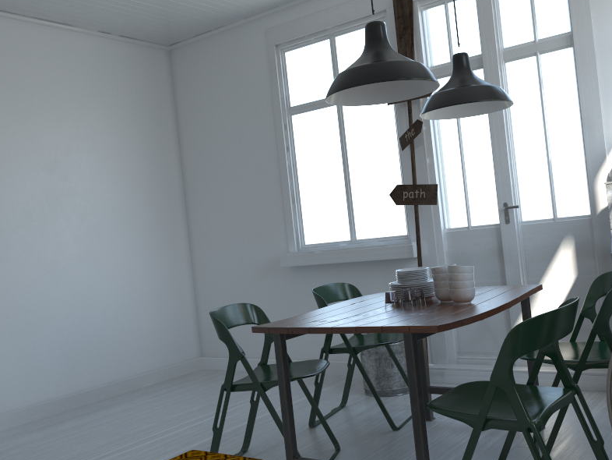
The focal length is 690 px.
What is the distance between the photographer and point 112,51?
7210 mm

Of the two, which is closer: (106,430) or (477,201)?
(106,430)

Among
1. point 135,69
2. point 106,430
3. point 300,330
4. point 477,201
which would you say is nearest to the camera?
point 300,330

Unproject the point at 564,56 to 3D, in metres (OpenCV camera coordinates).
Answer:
(2.00, -1.35, 5.37)

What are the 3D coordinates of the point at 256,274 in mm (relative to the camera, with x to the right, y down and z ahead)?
(-521, 472, 7275)

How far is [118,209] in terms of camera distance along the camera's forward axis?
23.3ft

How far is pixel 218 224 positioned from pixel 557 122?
146 inches

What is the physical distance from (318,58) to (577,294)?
324cm

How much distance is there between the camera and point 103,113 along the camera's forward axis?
7045mm

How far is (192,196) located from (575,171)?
4.13 m

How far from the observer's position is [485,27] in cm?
565

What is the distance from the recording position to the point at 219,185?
7.52 m

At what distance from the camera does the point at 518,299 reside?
150 inches

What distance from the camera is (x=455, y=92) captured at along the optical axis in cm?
463

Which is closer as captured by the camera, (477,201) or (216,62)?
(477,201)

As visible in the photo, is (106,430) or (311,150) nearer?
(106,430)

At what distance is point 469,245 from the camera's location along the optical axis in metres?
5.89

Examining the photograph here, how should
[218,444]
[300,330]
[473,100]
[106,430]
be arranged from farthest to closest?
[106,430] > [473,100] > [218,444] > [300,330]

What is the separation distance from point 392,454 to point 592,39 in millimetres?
3365

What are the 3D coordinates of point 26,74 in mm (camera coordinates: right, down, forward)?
(-2588, -1436, 6382)

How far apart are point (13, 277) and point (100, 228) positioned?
3.43ft

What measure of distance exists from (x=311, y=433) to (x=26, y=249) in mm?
3168

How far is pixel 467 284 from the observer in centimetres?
372
